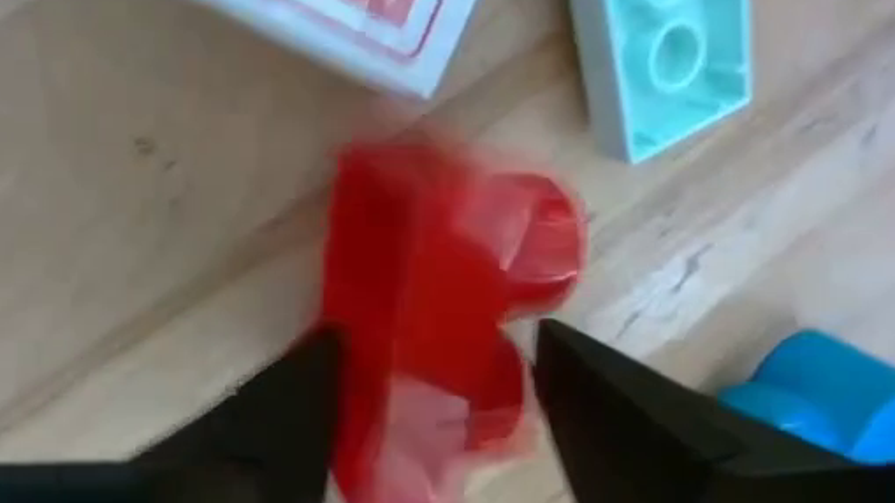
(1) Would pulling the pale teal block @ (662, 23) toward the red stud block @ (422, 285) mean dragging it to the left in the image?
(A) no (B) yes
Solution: B
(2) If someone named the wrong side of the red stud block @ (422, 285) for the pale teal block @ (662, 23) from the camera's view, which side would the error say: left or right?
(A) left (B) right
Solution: A
